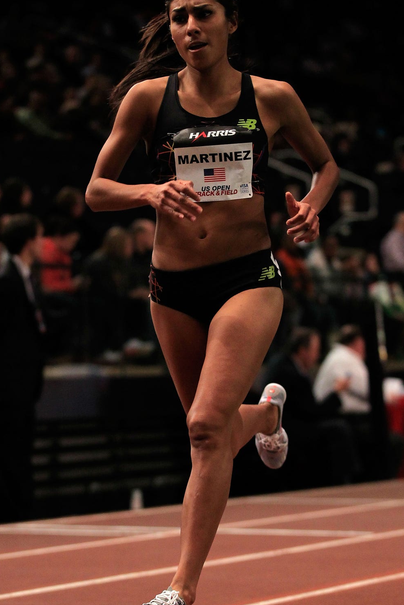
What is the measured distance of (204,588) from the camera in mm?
9688

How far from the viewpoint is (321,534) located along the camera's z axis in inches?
531

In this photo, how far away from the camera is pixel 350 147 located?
35024 mm

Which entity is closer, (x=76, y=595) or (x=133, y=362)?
(x=76, y=595)

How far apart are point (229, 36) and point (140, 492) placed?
11.1 m

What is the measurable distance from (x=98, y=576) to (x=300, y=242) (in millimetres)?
3870

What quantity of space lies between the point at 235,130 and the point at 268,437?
2.45m

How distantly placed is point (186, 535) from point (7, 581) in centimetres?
370

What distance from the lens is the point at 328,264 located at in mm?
25886

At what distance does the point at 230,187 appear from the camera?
23.6 ft

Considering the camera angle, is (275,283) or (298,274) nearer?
(275,283)

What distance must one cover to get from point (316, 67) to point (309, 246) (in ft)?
60.9

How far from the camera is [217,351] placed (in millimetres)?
6953

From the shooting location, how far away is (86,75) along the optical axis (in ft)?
97.2

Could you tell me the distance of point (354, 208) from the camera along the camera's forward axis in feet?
103

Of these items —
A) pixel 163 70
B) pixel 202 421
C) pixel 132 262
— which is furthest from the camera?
pixel 132 262

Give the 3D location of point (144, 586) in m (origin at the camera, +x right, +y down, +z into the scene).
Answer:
(-0.24, 1.22, 9.80)

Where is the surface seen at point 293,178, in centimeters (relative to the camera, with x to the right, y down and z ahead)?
(119, -160, 2957)

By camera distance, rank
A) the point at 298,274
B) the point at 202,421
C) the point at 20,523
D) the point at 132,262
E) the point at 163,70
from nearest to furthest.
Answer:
the point at 202,421, the point at 163,70, the point at 20,523, the point at 132,262, the point at 298,274

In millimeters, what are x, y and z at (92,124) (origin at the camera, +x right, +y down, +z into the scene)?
(-1213, -1980, 25363)

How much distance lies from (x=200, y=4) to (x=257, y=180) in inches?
24.1

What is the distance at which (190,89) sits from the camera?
7.43 metres
